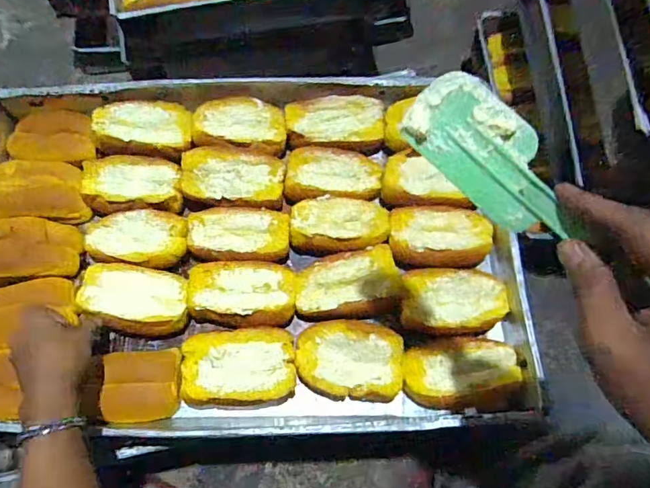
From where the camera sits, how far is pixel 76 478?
351 mm

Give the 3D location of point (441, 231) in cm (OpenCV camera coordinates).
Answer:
(13.0, -1.3, 54.7)

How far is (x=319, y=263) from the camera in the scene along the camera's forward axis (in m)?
0.527

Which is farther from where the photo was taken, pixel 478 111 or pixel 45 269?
pixel 45 269

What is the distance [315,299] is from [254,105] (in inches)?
10.29

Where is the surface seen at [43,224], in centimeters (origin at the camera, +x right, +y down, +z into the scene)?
(-33.4, -2.3, 54.1)

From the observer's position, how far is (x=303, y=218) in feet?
1.797

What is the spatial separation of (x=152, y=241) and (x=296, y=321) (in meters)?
0.191

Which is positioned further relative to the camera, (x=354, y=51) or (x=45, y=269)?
(x=354, y=51)

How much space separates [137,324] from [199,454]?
253 millimetres

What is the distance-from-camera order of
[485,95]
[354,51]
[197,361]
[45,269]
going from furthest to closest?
[354,51] → [45,269] → [197,361] → [485,95]

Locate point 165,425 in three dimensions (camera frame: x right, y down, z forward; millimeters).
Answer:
(-172, 195, 487)

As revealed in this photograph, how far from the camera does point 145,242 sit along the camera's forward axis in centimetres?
53.7

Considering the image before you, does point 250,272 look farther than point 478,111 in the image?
Yes

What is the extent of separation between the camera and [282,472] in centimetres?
65.9

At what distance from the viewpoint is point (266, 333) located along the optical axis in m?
0.498

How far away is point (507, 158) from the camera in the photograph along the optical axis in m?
0.271

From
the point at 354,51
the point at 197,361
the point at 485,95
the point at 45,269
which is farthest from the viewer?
the point at 354,51

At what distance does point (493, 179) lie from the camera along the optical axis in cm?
27.5

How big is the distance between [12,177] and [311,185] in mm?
369

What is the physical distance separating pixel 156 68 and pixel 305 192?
415 millimetres

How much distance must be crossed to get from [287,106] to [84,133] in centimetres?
26.5

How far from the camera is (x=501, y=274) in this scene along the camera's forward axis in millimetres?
567
